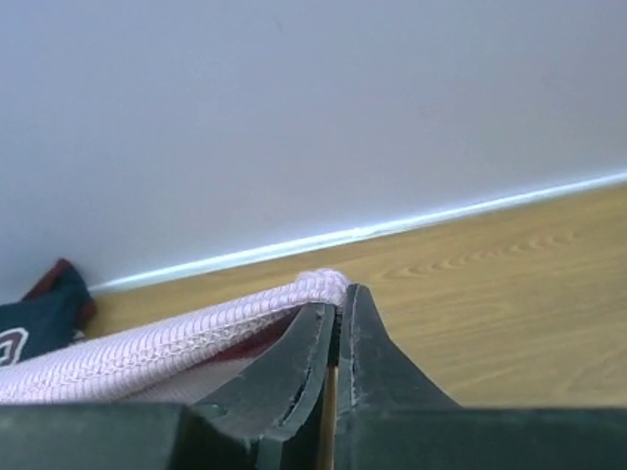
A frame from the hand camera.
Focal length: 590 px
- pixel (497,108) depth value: 0.63 metres.
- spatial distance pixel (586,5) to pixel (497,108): 0.14 metres.
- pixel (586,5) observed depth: 0.52 metres.
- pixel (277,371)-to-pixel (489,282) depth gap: 0.59 metres.
